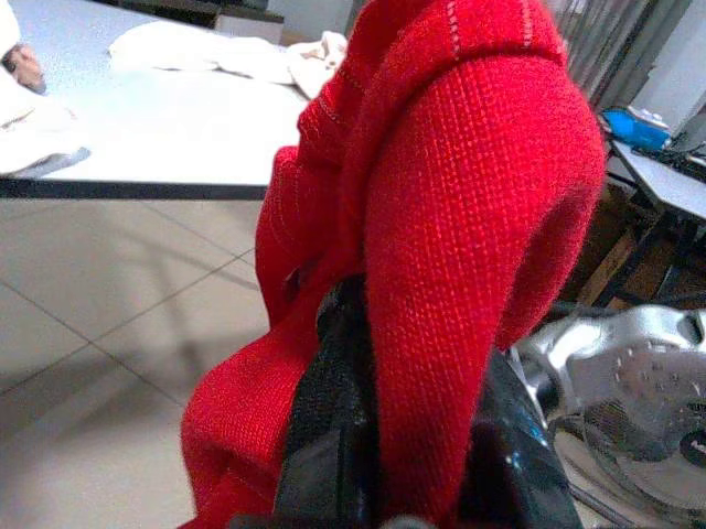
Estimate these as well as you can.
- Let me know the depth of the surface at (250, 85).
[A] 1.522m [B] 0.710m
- [B]
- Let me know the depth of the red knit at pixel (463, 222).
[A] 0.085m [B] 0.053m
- [B]
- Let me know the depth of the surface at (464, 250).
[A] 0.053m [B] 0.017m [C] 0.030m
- [A]
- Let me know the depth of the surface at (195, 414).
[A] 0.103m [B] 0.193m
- [A]
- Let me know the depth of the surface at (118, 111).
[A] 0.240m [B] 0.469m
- [B]
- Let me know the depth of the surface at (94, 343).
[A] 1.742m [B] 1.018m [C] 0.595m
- [B]
